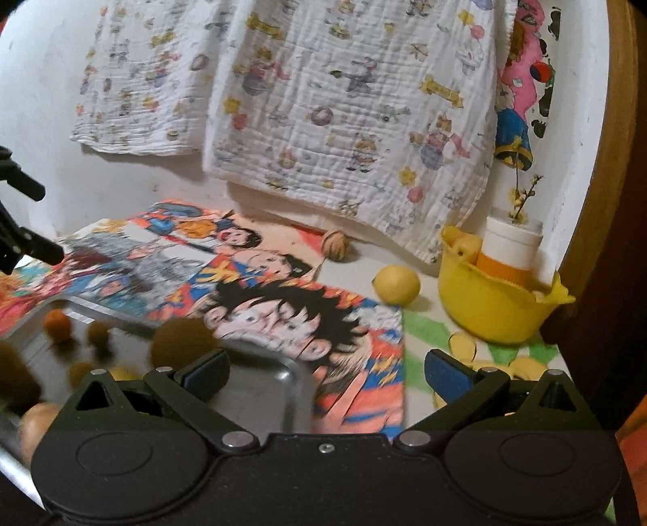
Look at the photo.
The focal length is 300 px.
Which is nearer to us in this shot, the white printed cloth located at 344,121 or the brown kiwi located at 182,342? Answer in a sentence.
Of the white printed cloth located at 344,121 and the brown kiwi located at 182,342, the shallower in depth is the brown kiwi.
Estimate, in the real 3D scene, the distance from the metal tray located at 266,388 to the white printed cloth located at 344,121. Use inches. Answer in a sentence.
The straight-line distance between the metal tray located at 266,388 and the white printed cloth located at 344,121 is 15.7in.
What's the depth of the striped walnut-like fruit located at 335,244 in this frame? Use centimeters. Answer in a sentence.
The striped walnut-like fruit located at 335,244 appears at a camera distance of 48.3cm.
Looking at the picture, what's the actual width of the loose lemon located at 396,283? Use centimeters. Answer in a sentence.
The real-world width of the loose lemon located at 396,283 is close to 6.2cm.
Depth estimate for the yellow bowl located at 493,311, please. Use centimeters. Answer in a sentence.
From the viewpoint of this photo, the yellow bowl located at 493,311 is 32.9cm away.
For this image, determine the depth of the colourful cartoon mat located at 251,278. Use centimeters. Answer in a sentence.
The range from the camera to the colourful cartoon mat located at 251,278 is 39.4cm.
